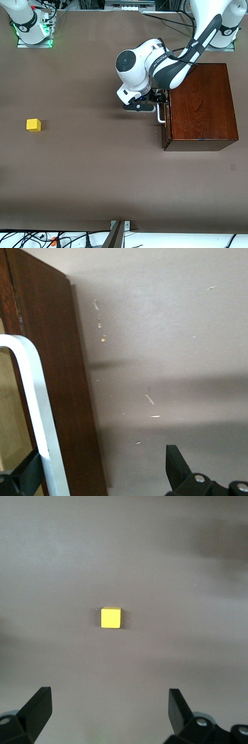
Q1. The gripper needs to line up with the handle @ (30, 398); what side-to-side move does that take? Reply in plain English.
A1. The left-right offset of the handle @ (30, 398) with respect to the end effector is 1.8 inches left.

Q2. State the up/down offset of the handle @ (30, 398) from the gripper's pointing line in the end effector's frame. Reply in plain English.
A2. The up/down offset of the handle @ (30, 398) from the tool axis, in the gripper frame, is 2.0 inches up.

